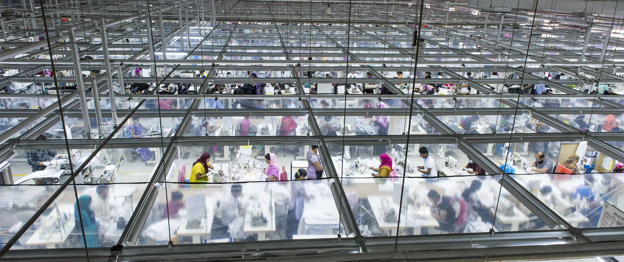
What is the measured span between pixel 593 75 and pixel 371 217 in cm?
843

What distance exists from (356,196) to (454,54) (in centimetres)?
865

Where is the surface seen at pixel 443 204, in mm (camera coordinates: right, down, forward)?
(1088, 608, 3006)

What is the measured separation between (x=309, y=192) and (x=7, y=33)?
32.2ft

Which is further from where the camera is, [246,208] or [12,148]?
[12,148]

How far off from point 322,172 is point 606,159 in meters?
5.36

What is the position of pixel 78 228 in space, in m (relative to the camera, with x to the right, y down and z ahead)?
(-1.68, 0.70, 2.61)

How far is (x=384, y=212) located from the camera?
2982 mm

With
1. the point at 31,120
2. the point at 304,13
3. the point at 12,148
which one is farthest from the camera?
the point at 304,13

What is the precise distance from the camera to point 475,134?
15.8 ft

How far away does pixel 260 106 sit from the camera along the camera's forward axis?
23.5 ft

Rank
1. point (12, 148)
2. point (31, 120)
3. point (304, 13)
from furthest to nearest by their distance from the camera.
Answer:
point (304, 13) > point (12, 148) > point (31, 120)

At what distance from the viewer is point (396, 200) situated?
314 cm

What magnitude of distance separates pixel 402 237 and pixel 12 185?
122 inches

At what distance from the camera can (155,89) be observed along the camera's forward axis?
23.8ft

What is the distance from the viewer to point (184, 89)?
34.9 ft

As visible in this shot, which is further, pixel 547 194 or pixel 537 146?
pixel 537 146

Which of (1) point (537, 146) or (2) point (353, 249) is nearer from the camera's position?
(2) point (353, 249)

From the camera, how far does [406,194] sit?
123 inches

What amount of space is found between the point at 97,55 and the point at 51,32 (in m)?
1.54

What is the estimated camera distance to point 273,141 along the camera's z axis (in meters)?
4.58

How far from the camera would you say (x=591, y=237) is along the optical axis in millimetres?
2572

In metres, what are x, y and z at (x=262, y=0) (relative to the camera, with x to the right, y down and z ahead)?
(-2.80, -7.41, 20.67)
